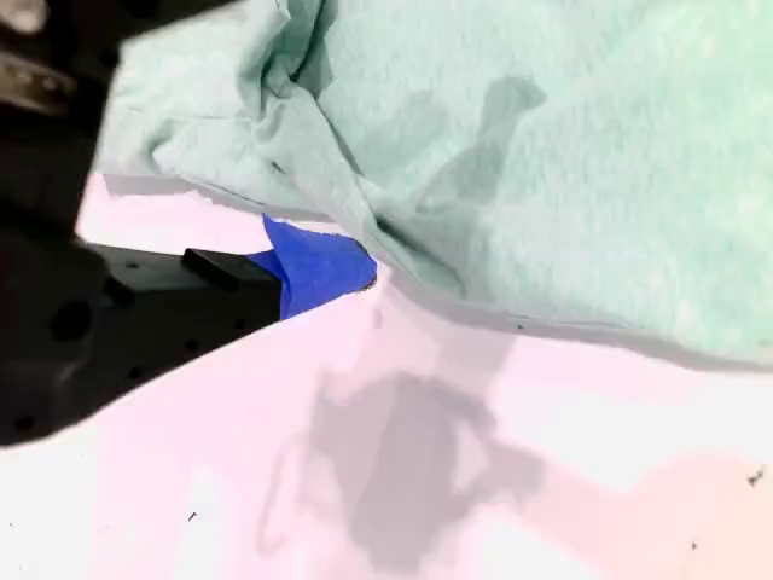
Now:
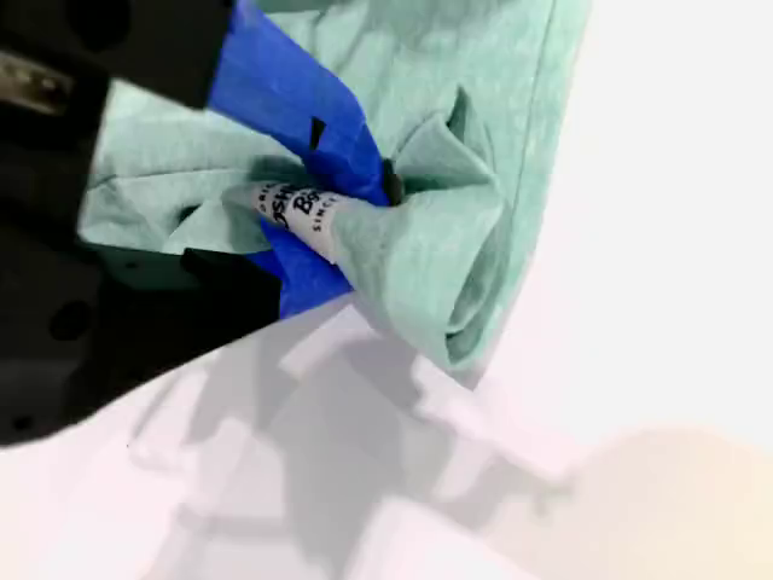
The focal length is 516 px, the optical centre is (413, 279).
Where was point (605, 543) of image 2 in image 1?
out of view
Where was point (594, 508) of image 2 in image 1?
out of view
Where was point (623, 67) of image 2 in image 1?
out of view
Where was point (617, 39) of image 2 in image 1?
out of view
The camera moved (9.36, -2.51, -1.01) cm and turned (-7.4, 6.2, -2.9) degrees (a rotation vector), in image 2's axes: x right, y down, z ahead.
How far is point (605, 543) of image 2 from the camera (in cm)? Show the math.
In image 1: out of view, so can't triangulate
Depth by eye ~ 12.4 cm
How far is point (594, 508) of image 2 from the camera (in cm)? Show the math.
In image 1: out of view, so can't triangulate
Depth by eye ~ 12.6 cm
